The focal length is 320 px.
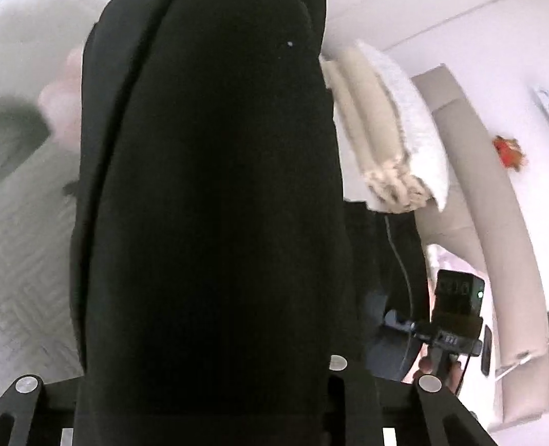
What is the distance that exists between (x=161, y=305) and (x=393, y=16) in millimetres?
2288

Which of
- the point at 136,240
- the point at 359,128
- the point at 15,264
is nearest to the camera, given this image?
the point at 136,240

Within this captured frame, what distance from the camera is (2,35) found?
16.4cm

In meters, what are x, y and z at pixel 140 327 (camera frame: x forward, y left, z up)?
(0.064, 0.029, -0.024)

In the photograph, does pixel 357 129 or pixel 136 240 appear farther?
pixel 357 129

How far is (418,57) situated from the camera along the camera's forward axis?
70.95 inches

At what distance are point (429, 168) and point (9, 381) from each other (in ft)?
3.92

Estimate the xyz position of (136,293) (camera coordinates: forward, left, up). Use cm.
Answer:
(6.5, 3.1, -1.6)

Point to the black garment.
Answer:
(207, 187)

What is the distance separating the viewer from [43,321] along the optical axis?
0.513ft

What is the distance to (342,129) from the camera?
107.7 cm

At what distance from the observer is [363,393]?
0.08m

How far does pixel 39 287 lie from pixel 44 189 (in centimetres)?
7.3

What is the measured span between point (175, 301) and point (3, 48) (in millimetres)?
284

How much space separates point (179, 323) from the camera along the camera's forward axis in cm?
6.6

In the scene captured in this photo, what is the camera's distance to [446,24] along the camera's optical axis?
1.68 m

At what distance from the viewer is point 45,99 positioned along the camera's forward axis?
0.651ft

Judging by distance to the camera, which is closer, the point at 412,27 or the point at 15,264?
the point at 15,264
